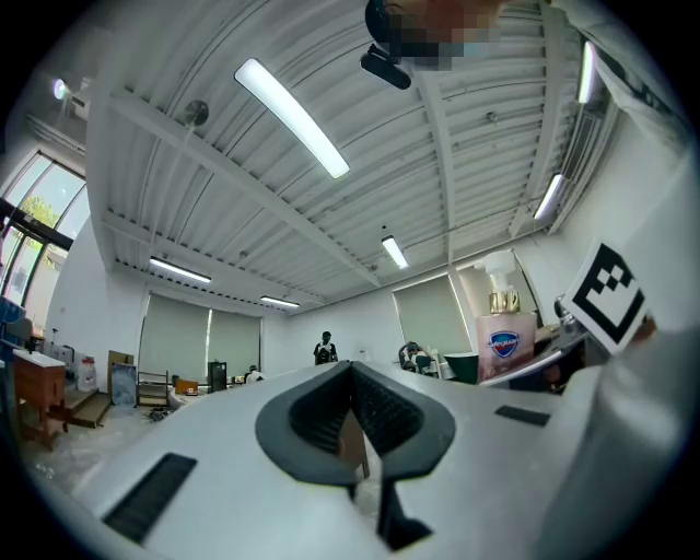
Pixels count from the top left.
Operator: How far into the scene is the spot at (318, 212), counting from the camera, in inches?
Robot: 87.3 inches
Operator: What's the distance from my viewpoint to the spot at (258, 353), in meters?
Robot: 4.897 meters
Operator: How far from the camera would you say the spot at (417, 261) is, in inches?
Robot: 158.2 inches
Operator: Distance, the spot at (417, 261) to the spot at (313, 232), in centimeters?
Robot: 283.7 centimeters
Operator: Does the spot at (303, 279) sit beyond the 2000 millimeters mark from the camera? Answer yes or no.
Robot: Yes
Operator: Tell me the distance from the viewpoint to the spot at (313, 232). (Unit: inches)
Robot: 92.2 inches
